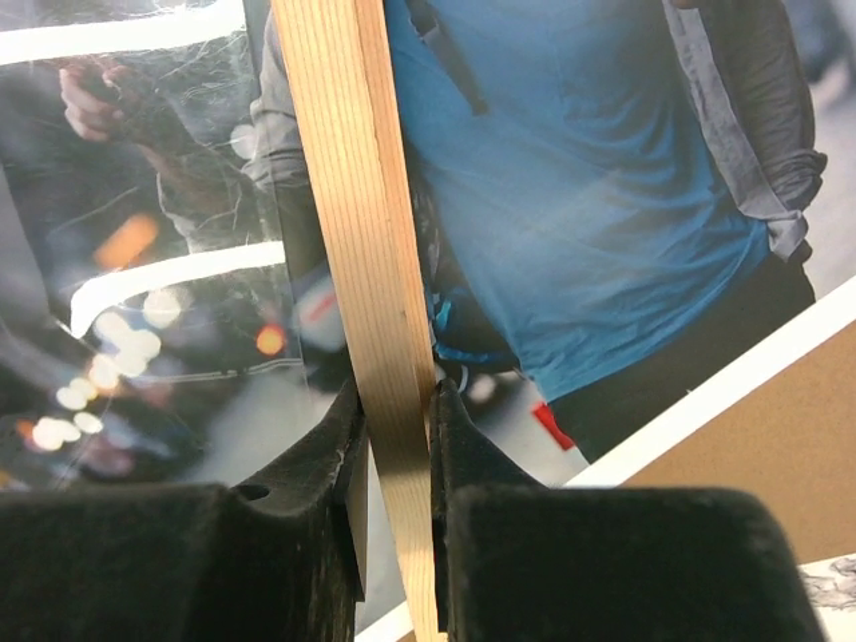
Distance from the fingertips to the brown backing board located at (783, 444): 142 mm.
